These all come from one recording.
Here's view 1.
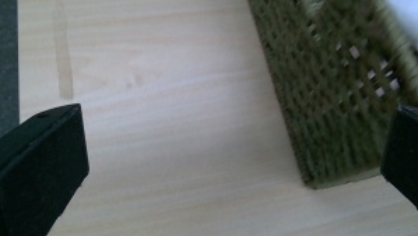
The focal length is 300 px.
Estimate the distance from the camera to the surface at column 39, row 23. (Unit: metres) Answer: 0.233 meters from the camera.
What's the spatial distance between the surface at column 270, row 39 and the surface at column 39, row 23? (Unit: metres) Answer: Looks like 0.179 meters.
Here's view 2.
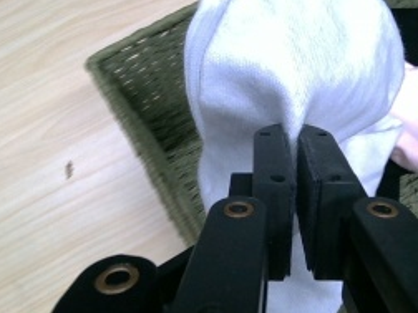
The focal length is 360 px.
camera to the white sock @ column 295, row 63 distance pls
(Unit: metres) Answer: 0.110 meters or so.
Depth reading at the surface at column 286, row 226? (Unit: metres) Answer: It's roughly 0.083 meters from the lens.
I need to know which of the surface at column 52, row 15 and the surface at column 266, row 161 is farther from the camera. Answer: I'd go with the surface at column 52, row 15.
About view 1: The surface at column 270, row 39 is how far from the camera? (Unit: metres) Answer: That's 0.230 meters.
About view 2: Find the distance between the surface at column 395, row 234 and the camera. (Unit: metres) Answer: Depth: 0.063 meters.
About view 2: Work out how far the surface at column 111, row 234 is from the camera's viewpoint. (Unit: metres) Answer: Looks like 0.329 meters.
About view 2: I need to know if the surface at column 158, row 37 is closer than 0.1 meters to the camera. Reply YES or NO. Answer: NO
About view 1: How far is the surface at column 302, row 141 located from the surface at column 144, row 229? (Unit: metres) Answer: ~0.119 meters
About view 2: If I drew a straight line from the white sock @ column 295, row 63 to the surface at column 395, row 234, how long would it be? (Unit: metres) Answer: Approximately 0.065 meters.
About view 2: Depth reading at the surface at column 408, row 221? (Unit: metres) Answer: The surface at column 408, row 221 sits about 0.066 meters away.
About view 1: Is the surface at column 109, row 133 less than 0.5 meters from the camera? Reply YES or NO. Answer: YES
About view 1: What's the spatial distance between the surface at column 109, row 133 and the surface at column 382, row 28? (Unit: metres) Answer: Just about 0.172 meters.
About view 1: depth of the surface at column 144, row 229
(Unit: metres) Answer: Roughly 0.193 meters from the viewpoint.
